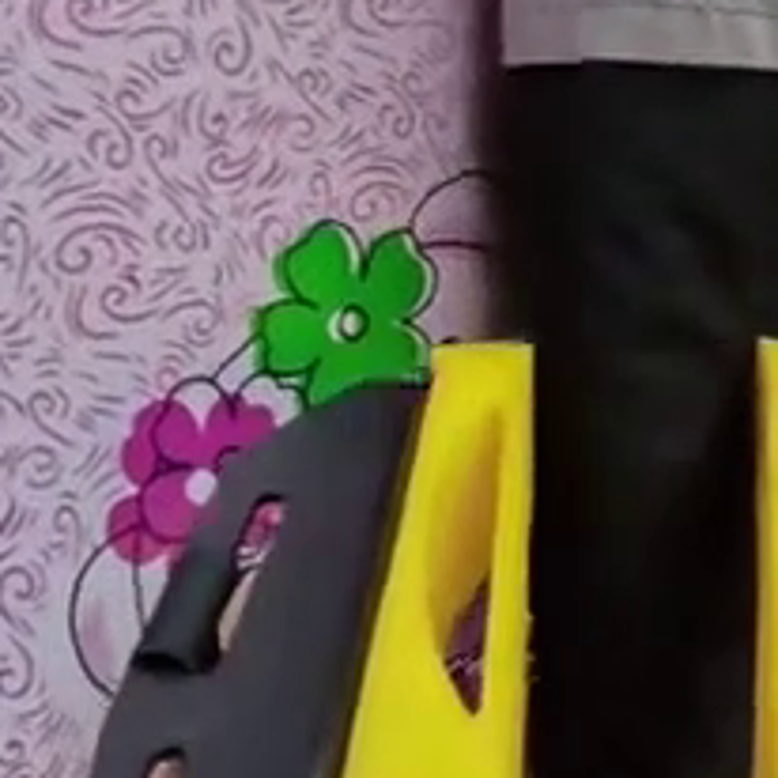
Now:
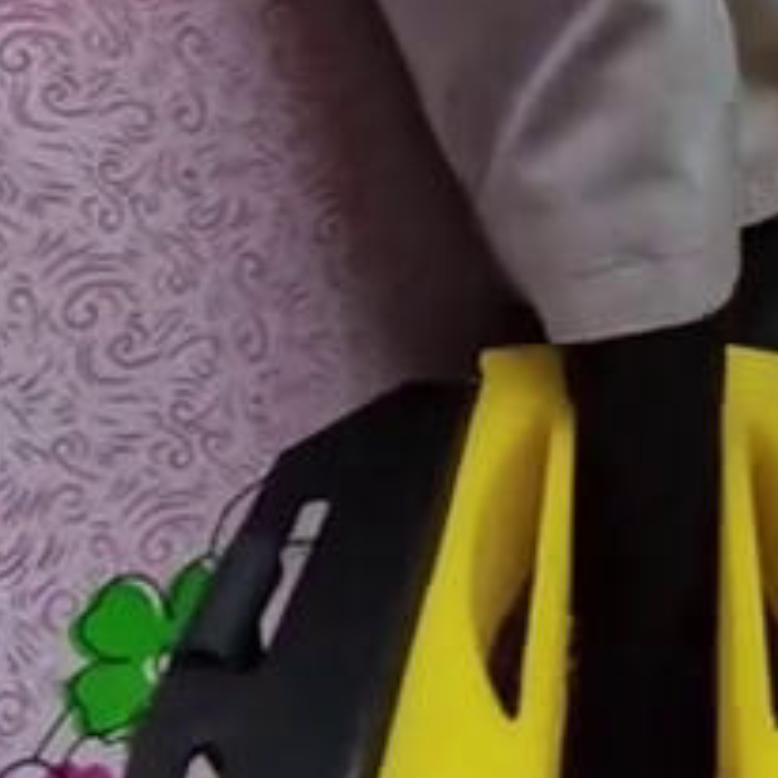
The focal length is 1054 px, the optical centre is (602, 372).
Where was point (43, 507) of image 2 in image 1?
[277, 128]
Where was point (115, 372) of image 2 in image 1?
[367, 24]
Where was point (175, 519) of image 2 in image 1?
[386, 184]
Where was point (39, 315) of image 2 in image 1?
out of view
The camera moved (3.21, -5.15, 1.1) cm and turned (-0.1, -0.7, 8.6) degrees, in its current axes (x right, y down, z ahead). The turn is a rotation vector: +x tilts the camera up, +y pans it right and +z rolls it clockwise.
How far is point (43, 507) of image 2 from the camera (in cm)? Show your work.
Same point in image 1: (277, 128)
Lens distortion: too large to triangulate
Depth ≈ 14.8 cm
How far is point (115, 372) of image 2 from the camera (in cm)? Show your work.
Same point in image 1: (367, 24)
Lens distortion: too large to triangulate
Depth ≈ 15.8 cm
